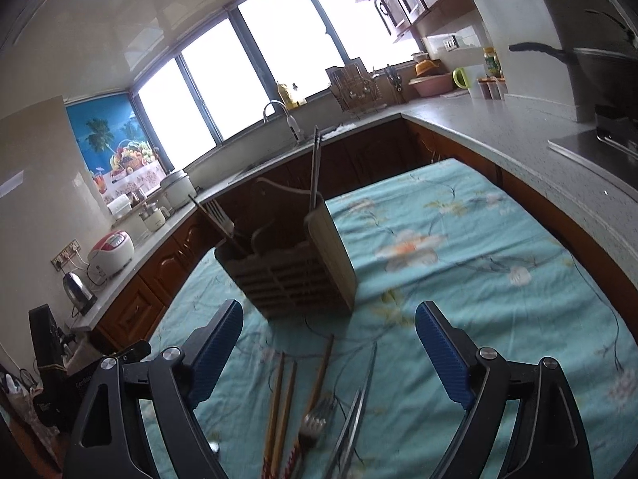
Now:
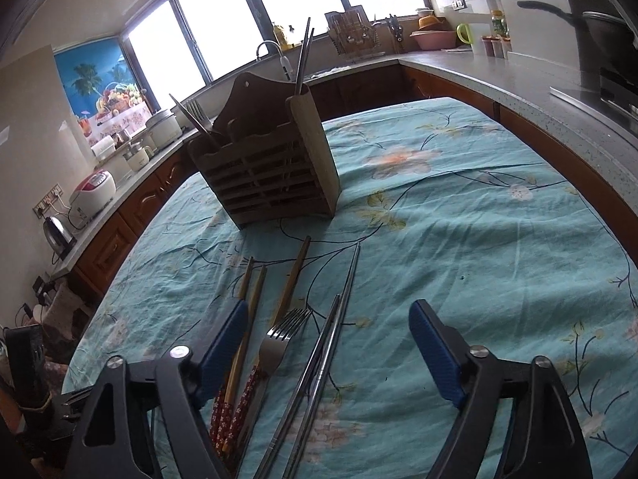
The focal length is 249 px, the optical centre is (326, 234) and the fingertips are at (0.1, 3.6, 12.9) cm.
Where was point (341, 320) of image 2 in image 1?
[363, 408]
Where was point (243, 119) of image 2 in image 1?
[264, 231]
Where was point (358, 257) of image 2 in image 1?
[375, 354]
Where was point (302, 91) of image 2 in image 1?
[316, 203]
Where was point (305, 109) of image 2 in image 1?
[321, 224]
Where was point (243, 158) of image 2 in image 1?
[267, 268]
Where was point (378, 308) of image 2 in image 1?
[392, 399]
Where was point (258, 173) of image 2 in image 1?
[282, 280]
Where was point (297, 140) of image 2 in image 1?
[317, 258]
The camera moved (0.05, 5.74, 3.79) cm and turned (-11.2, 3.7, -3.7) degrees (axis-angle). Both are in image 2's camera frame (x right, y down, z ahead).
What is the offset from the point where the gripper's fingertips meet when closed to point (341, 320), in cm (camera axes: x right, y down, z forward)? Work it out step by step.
Match in image 1: (363, 408)
Lens distortion: too large to triangulate
Estimated depth ≈ 17.2 cm
Right of the camera ≈ 1.1 cm
Down from the camera ≈ 6.2 cm
From the fingertips = (right, down, depth) - fingertips = (1.1, 6.2, 17.2) - (0.1, 3.6, 12.9) = (1.0, 2.6, 4.3) cm
Between the fingers? no
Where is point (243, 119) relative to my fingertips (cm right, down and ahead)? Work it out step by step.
Match in image 1: (264, 231)
Lens distortion: too large to triangulate
Estimated depth ≈ 22.9 cm
Right of the camera ≈ -8.7 cm
Down from the camera ≈ -11.9 cm
From the fingertips = (right, down, depth) - fingertips = (-8.7, -11.9, 22.9) - (0.1, 3.6, 12.9) = (-8.8, -15.5, 10.0) cm
Between the fingers? no
